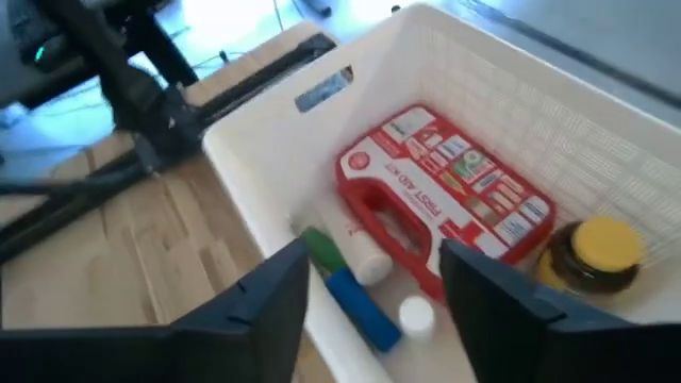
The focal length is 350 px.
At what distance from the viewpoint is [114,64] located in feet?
1.69

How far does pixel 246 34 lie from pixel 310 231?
2227 mm

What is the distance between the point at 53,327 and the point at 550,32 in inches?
90.29

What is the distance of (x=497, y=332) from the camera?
0.240ft

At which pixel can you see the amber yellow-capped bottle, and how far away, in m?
(596, 253), 0.282 m

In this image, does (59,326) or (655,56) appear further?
(655,56)

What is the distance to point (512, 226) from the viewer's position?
355 mm

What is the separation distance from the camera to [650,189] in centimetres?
27.7

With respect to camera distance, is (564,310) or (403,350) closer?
(564,310)

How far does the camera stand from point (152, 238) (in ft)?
1.93

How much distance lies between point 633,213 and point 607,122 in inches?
3.45

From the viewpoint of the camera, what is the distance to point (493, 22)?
6.469 feet

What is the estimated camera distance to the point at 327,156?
0.47m

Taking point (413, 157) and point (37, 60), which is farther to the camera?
point (37, 60)

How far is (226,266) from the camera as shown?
0.53 meters

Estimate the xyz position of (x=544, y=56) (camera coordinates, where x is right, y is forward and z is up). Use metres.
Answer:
(1.022, 1.748, 0.695)

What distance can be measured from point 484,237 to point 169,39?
901 millimetres

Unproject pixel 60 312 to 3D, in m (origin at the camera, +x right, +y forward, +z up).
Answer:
(-0.465, 0.555, -0.196)
